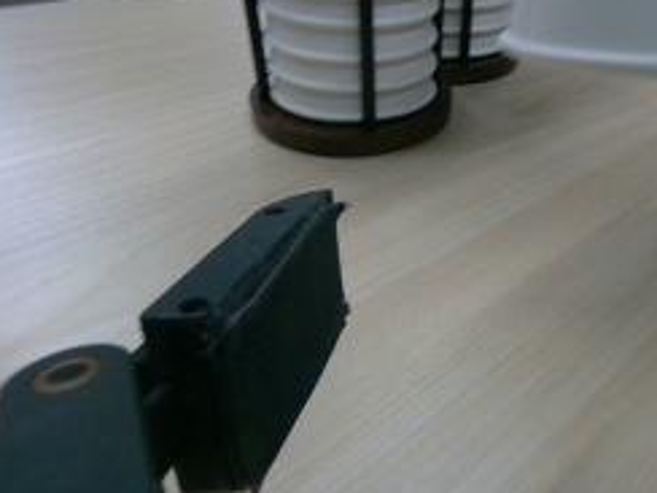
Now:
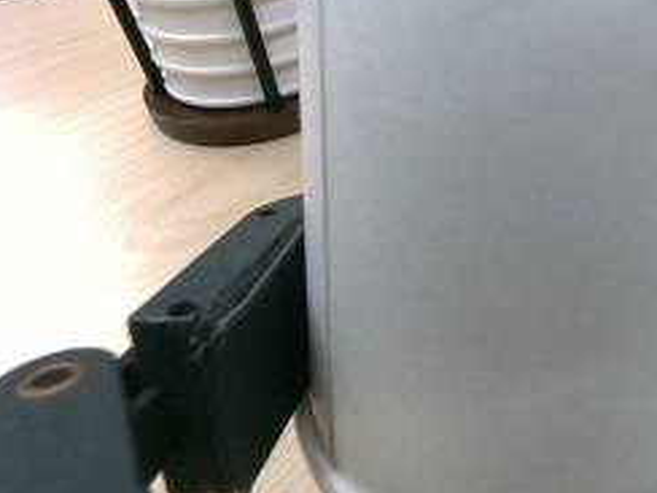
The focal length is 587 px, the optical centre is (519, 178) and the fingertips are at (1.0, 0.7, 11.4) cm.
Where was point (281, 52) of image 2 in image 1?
[386, 80]
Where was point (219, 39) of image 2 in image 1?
[336, 59]
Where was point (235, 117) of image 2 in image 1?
[332, 130]
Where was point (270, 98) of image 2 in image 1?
[367, 119]
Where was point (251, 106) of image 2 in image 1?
[348, 123]
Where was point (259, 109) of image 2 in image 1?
[355, 127]
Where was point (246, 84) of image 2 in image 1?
[349, 103]
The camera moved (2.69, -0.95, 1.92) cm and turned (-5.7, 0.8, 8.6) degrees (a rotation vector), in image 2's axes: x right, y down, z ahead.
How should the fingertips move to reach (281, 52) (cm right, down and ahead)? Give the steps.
In image 1: (386, 80)
Lens distortion: small
With the camera's turn undone = (386, 80) rotated by (5.7, -0.8, -8.6) degrees = (357, 41)
Shift in x = 357 - 281 = 76 px
Pixels from centre = 357 - 519 = -162 px
Depth = (focal length * move right - pixels from centre * move ahead) / shift = (587 * 2.69 - (-162) * 1.92) / 76 = (1579.03 - (-311.04)) / 76 = 1890.07 / 76 = 24.9 cm
Right of the camera = (x - centre x) * depth / focal length = (281 - 519) * 24.9 / 587 = -10.1 cm
Down from the camera = (y - centre y) * depth / focal length = (52 - 178) * 24.9 / 587 = -5.3 cm
From the fingertips = (right, down, depth) - fingertips = (-10.1, -5.3, 24.9) - (1.0, 0.7, 11.4) = (-11.1, -6.0, 13.5) cm
Would the fingertips close on that exact spot? no
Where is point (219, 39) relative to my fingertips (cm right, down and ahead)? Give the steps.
In image 1: (336, 59)
Lens distortion: small
With the camera's turn undone = (336, 59) rotated by (5.7, -0.8, -8.6) degrees = (302, 27)
Shift in x = 302 - 219 = 83 px
Pixels from centre = 302 - 519 = -217 px
Depth = (focal length * move right - pixels from centre * move ahead) / shift = (587 * 2.69 - (-217) * 1.92) / 83 = (1579.03 - (-416.64)) / 83 = 1995.67 / 83 = 24.0 cm
Right of the camera = (x - centre x) * depth / focal length = (219 - 519) * 24.0 / 587 = -12.3 cm
Down from the camera = (y - centre y) * depth / focal length = (39 - 178) * 24.0 / 587 = -5.7 cm
From the fingertips = (right, down, depth) - fingertips = (-12.3, -5.7, 24.0) - (1.0, 0.7, 11.4) = (-13.3, -6.4, 12.6) cm
Would the fingertips close on that exact spot? no
